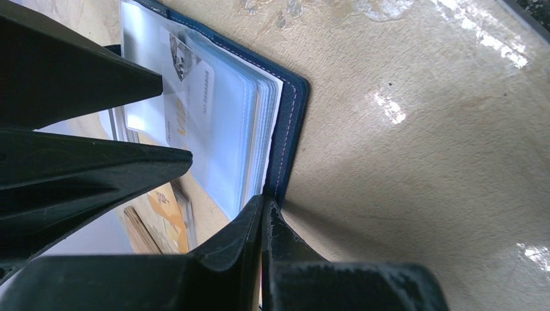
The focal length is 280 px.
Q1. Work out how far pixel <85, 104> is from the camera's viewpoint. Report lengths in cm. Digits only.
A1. 16.3

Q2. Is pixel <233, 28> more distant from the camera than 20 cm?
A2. No.

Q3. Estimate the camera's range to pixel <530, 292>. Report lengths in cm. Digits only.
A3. 7.9

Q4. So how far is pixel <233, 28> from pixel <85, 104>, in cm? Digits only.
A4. 10.3

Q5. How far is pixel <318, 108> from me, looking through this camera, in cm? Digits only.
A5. 11.0

